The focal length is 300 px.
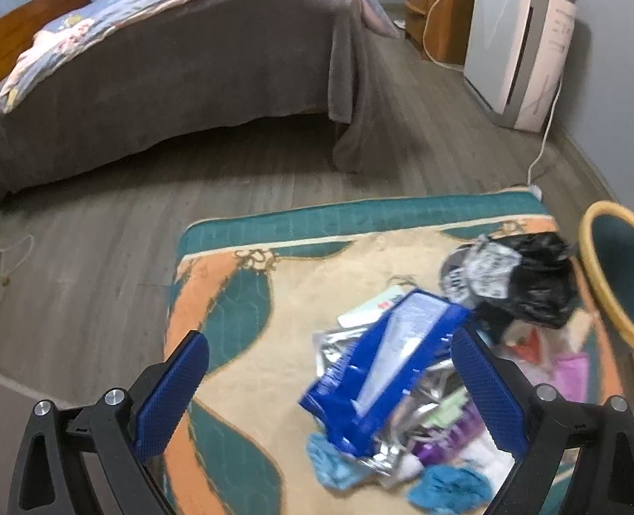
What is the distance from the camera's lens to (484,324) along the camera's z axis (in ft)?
0.773

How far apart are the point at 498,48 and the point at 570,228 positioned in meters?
0.652

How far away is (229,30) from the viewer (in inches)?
20.00

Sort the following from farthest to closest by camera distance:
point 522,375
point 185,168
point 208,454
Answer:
point 185,168 → point 208,454 → point 522,375

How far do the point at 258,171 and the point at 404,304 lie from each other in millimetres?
654

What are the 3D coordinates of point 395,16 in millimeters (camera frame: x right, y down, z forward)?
(627, -2007, 1863)

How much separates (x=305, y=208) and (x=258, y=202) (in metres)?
0.378

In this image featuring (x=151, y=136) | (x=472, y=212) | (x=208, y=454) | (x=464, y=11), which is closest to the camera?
(x=208, y=454)

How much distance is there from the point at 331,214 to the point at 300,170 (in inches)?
17.88

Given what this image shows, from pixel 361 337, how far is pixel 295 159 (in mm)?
658

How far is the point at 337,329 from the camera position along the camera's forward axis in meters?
0.265

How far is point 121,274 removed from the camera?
63.0cm

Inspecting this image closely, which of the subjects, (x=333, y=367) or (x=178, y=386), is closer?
(x=178, y=386)

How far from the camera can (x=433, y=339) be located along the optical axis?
20.0cm

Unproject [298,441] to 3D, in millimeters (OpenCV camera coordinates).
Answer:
(-18, 165, 234)

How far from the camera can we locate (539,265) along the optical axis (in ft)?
0.734

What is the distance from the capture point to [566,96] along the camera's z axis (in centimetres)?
69.0

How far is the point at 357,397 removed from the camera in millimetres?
215

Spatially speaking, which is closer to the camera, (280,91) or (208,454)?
(208,454)

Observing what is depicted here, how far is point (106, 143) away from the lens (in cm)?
72.6

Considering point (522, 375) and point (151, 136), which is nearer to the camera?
point (522, 375)

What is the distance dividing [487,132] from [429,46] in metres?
0.729

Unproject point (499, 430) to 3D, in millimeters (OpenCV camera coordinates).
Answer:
(51, 51, 64)
